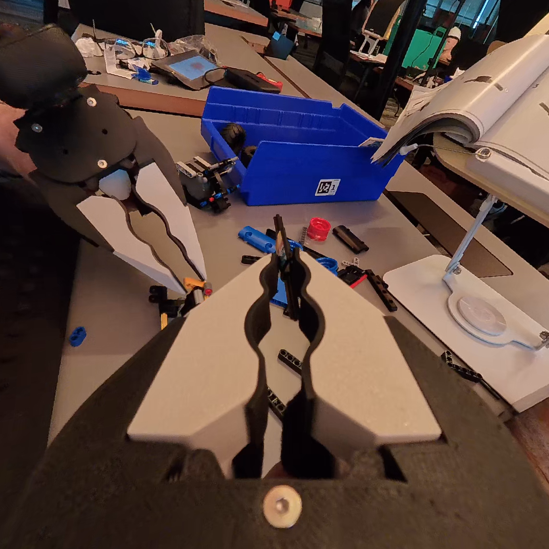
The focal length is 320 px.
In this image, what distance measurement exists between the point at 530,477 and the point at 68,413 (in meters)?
0.269

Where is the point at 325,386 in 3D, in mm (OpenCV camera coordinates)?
(12, 26, 72)

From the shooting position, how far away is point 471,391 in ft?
0.230

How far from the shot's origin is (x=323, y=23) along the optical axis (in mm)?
2477

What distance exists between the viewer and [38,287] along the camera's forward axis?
28.1 cm

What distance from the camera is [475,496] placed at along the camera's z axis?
0.052m

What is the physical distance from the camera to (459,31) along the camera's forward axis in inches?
144.50

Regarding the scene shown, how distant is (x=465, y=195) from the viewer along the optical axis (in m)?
2.201

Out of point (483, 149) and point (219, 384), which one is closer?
point (219, 384)

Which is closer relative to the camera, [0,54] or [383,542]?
[383,542]

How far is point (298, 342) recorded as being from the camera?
1.042 ft

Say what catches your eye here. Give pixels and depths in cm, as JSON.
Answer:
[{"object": "thin black axle", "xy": [286, 267], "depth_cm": 13.7}]

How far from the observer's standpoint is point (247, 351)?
0.082m

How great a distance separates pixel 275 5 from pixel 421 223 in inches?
218.29

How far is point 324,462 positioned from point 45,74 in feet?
0.942

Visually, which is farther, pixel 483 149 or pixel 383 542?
pixel 483 149

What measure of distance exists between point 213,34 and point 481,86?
139.3 centimetres

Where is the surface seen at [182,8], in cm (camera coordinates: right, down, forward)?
(-25.7, -74.6, 94.2)
